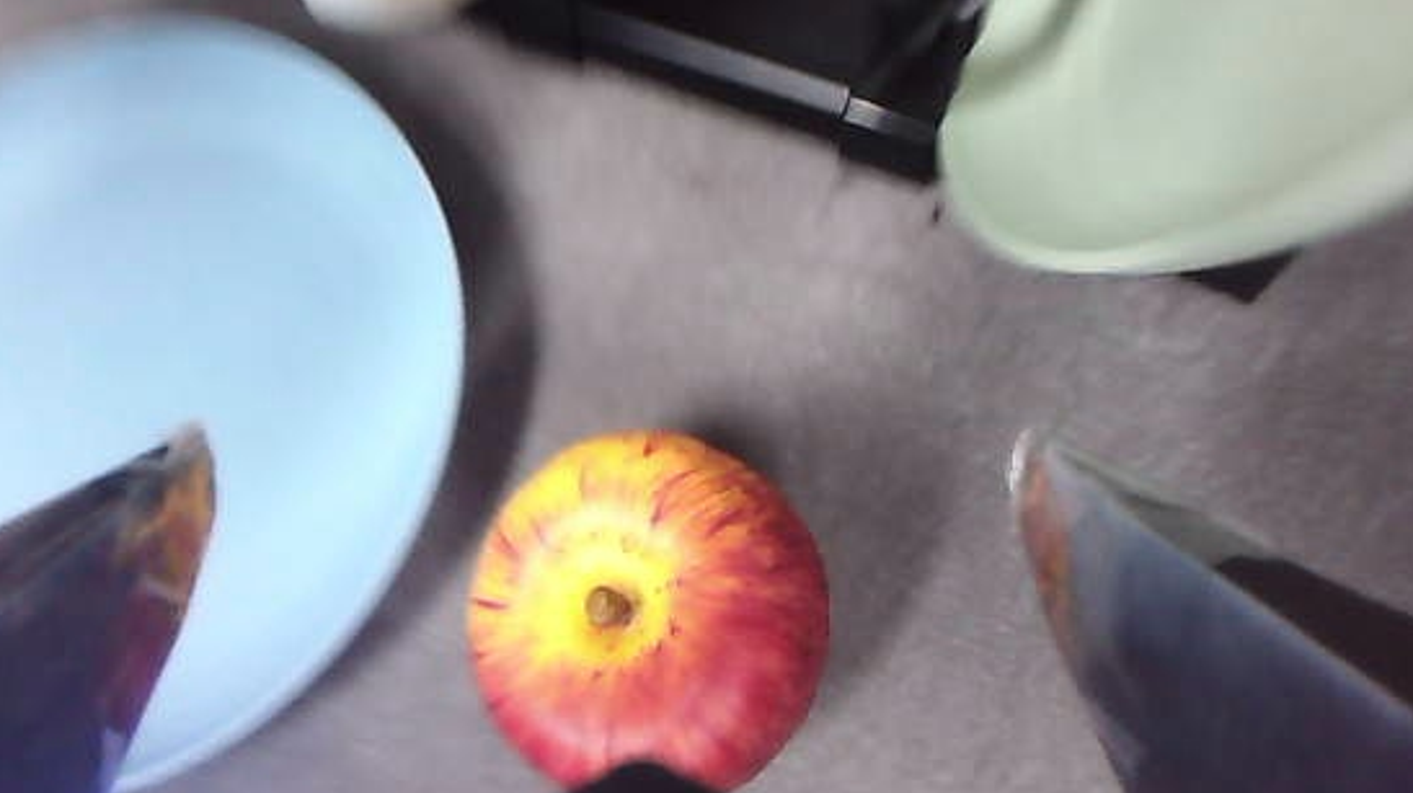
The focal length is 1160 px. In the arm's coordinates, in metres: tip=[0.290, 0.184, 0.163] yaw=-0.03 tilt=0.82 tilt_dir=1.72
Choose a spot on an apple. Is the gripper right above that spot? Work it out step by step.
Apple: pixel (649, 616)
Where the gripper would land: (700, 576)
Error right in the image ≈ -0.009 m
Error up in the image ≈ -0.006 m
Image right, in the arm's axes = (cos(yaw), sin(yaw)) = (cos(-0.03), sin(-0.03)) = (1.000, -0.030)
Image up, in the arm's axes = (-sin(yaw), cos(yaw)) = (0.030, 1.000)
Move = error right × image right + error up × image up = -0.009 × (1.000, -0.030) + (-0.006) × (0.030, 1.000) = (-0.009, -0.006) m
Goal = tip + move = (0.290, 0.184) + (-0.009, -0.006) = (0.281, 0.178) m
Length of the move = √((-0.009)² + (-0.006)²) = 0.011 m
Lined up (within 0.02 m)? 0.011 < 0.02, so yes
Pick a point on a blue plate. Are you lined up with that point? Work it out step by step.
Blue plate: pixel (164, 223)
Where the gripper would land: (700, 576)
Error right in the image ≈ -0.155 m
Error up in the image ≈ 0.106 m
Image right, in the arm's axes = (cos(yaw), sin(yaw)) = (cos(-0.03), sin(-0.03)) = (1.000, -0.030)
Image up, in the arm's axes = (-sin(yaw), cos(yaw)) = (0.030, 1.000)
Move = error right × image right + error up × image up = -0.155 × (1.000, -0.030) + 0.106 × (0.030, 1.000) = (-0.152, 0.111) m
Goal = tip + move = (0.290, 0.184) + (-0.152, 0.111) = (0.138, 0.295) m
Length of the move = √((-0.152)² + 0.111²) = 0.188 m
Lined up (within 0.02 m)? 0.188 ≥ 0.02, so no
